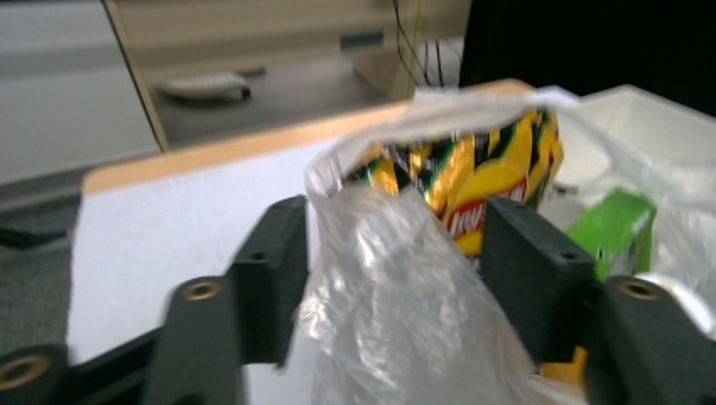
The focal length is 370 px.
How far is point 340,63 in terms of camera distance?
228.5 cm

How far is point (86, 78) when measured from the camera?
115.4 cm

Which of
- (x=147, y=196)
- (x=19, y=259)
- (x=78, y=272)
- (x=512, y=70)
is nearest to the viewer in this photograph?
(x=78, y=272)

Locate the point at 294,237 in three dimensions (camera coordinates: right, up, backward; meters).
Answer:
(-0.015, -0.008, -0.085)

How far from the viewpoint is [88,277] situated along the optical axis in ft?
1.119

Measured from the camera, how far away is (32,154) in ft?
3.851

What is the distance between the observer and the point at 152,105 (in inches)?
52.02

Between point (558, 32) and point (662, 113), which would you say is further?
point (558, 32)

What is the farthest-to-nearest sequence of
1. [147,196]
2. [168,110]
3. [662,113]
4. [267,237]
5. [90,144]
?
[168,110], [90,144], [662,113], [147,196], [267,237]

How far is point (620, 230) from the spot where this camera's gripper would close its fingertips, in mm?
211

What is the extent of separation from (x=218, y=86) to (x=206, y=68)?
42.3 cm

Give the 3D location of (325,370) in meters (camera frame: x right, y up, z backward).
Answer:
(-0.025, -0.127, -0.276)

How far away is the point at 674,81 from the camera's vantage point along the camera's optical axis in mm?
1026

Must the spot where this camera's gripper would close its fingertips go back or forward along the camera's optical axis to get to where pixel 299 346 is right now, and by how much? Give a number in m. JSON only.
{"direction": "forward", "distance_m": 0.186}

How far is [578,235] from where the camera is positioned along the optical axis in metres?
0.238

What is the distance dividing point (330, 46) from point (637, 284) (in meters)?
1.622

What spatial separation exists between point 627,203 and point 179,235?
0.405 m

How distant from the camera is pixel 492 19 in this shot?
1.410m

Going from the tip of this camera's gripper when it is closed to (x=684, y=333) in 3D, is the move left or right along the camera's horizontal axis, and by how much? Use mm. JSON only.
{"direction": "right", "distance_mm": 39}

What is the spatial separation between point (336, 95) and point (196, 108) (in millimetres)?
705

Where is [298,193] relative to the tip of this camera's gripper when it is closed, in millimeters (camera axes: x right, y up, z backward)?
(-83, 19, -333)

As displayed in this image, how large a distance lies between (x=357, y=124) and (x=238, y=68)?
1.030 metres

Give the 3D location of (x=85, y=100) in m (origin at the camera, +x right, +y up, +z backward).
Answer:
(-0.888, 0.332, -1.182)

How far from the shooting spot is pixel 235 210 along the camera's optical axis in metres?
0.419

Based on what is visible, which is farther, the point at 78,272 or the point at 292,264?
the point at 78,272

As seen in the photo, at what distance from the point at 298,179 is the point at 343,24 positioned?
124.5 centimetres
